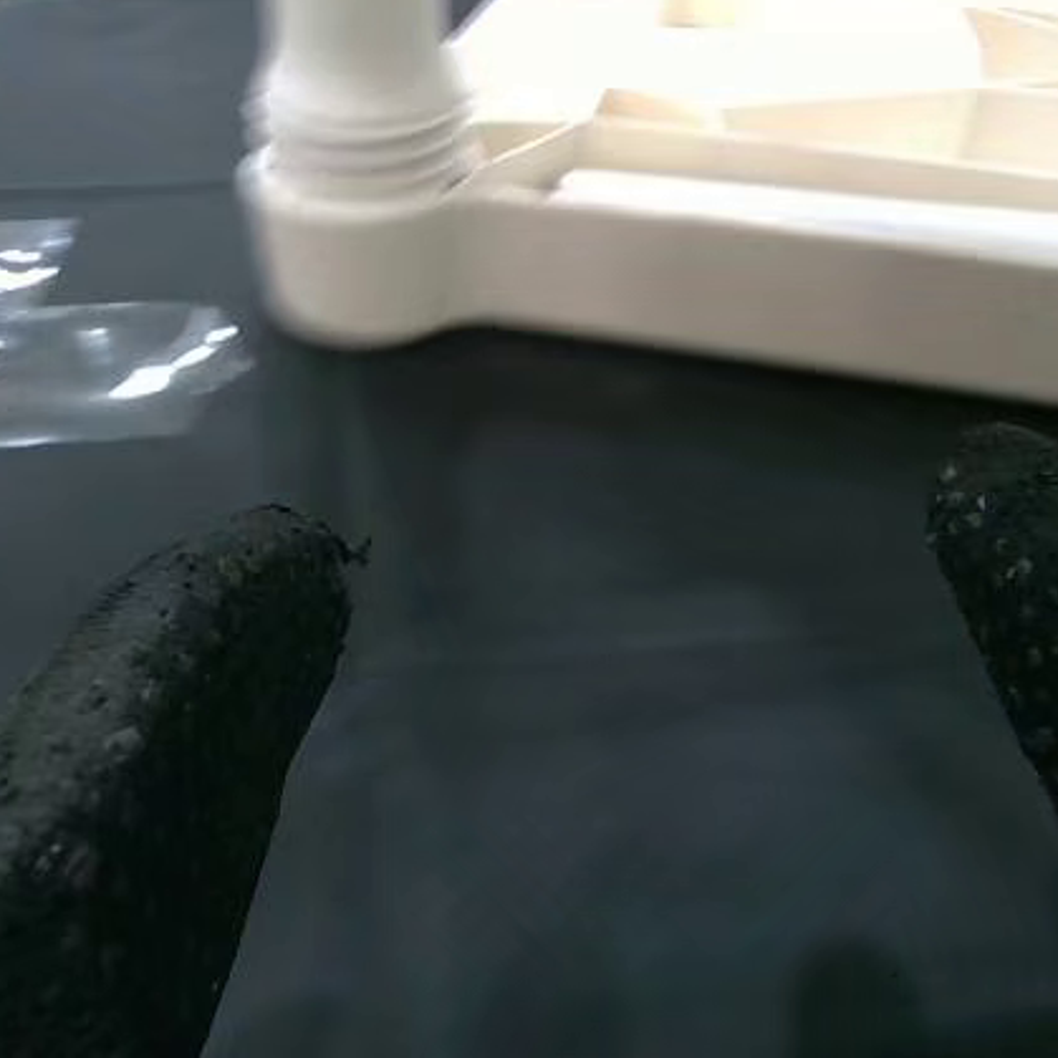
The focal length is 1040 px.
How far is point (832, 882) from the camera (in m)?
0.158
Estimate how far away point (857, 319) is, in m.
0.234
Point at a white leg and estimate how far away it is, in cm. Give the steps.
Location: (357, 112)
Endpoints: (256, 93), (460, 93)
Apparent span = 460 - 256 = 204 px
Actual span ≈ 4.4 cm
Depth = focal length · actual span / apparent span = 1040 · 4.4 / 204 = 22.4 cm
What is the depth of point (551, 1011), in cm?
14.2
